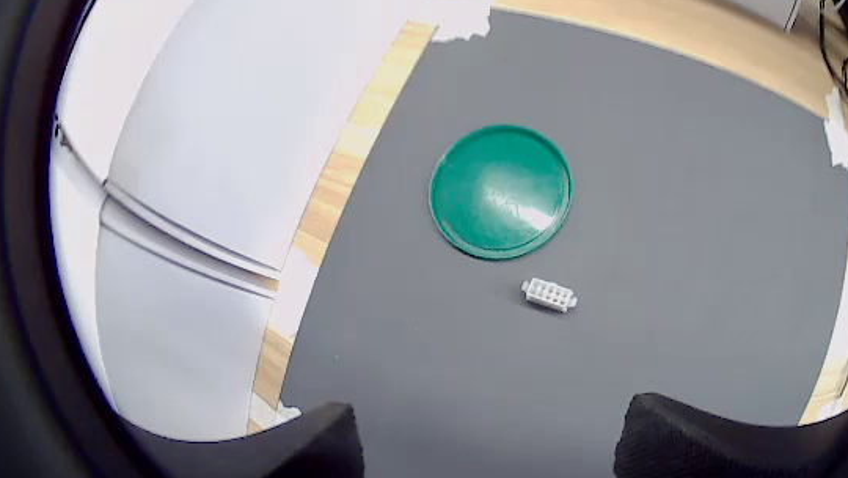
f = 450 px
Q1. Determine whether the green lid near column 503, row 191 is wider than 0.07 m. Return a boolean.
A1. True

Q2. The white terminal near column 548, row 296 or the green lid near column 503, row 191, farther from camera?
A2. Probably the green lid.

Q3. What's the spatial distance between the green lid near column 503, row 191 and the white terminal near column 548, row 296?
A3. Just about 7.5 cm.

